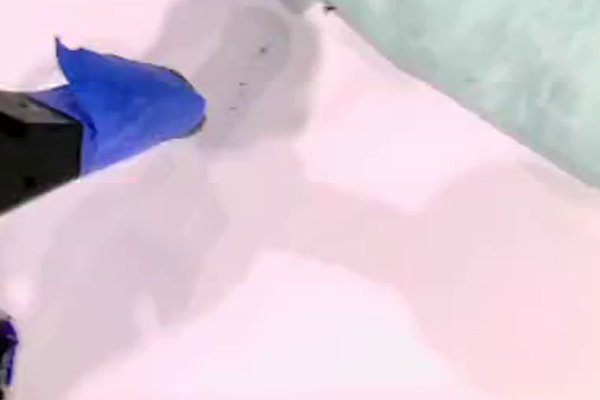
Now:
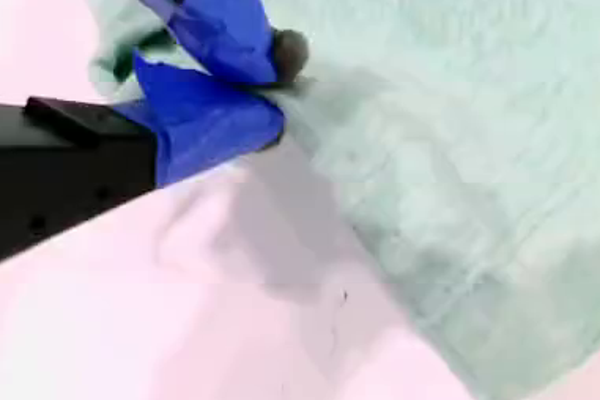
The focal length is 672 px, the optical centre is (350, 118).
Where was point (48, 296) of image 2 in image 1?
out of view
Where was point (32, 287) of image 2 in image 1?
out of view
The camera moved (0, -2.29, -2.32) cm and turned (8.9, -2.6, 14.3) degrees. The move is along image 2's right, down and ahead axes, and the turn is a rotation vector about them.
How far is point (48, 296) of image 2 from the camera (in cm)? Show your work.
Same point in image 1: out of view, so can't triangulate
Depth ~ 22.8 cm
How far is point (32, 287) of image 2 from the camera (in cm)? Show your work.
Same point in image 1: out of view, so can't triangulate
Depth ~ 23.2 cm
